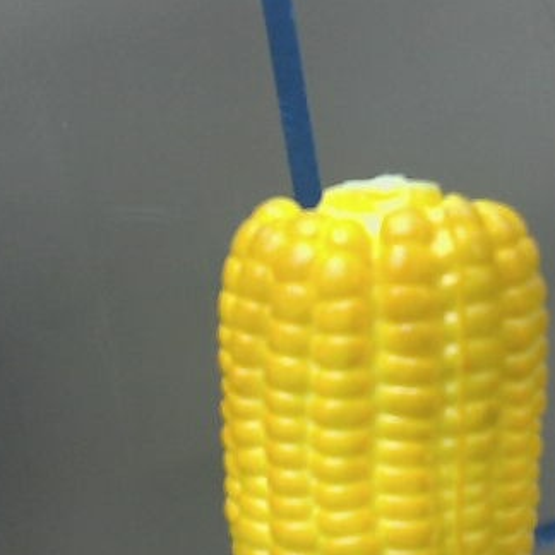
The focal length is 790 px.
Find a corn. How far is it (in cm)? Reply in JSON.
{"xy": [384, 314], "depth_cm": 10.7}
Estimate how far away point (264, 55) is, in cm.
25.4
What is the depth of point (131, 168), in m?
0.250
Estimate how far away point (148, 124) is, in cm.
24.9
